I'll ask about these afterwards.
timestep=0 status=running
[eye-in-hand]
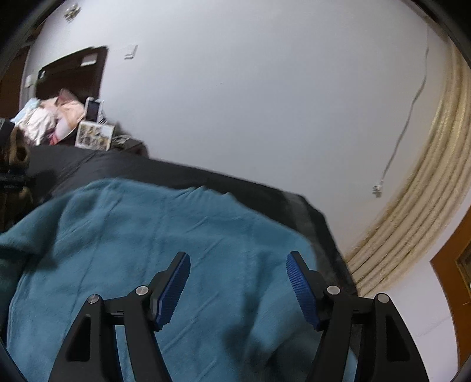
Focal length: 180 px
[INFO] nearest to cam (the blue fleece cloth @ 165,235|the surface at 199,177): The blue fleece cloth @ 165,235.
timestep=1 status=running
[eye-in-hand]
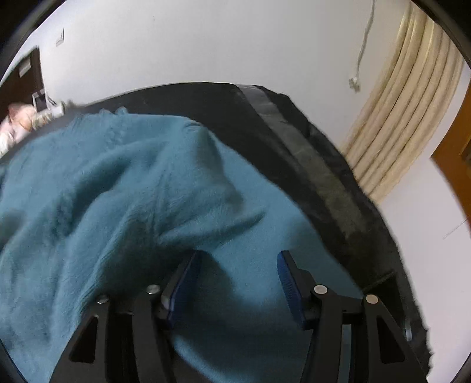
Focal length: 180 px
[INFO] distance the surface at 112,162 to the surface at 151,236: 7.4 centimeters.
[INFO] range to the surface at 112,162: 11.5 centimeters.
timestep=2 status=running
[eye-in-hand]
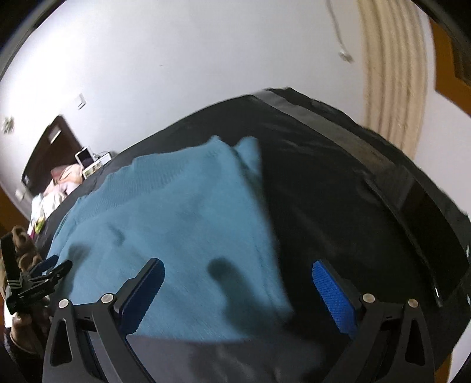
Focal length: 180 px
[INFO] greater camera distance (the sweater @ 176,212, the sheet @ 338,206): The sweater.
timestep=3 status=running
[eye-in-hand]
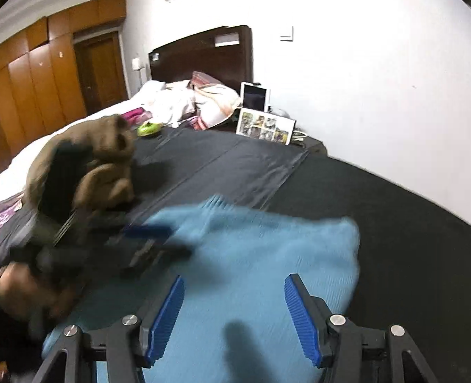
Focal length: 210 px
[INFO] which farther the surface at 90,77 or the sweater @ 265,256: The surface at 90,77.
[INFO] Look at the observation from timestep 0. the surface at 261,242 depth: 28.6 centimeters.
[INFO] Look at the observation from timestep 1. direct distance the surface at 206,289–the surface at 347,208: 17.1 centimeters.
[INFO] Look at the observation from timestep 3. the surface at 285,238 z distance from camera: 23.0 centimeters.
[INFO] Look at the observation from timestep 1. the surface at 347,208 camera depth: 17.9 centimeters.
